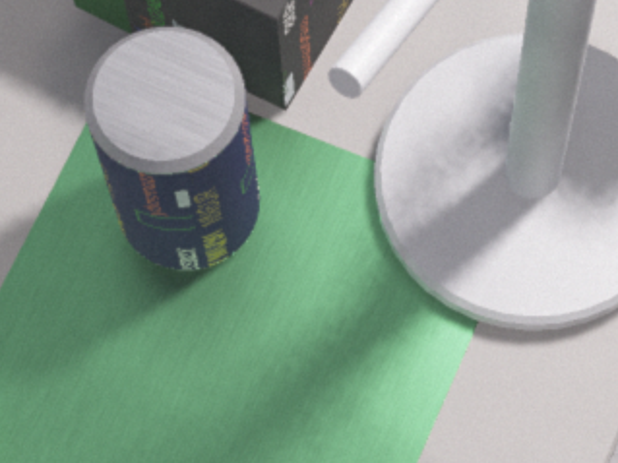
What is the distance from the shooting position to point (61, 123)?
1.003 meters

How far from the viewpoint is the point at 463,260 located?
0.954 meters

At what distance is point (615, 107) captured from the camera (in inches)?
38.55

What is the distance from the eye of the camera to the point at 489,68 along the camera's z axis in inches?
38.90

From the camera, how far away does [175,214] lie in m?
0.903

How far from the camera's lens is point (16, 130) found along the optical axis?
100.2cm

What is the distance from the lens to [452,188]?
0.967 meters
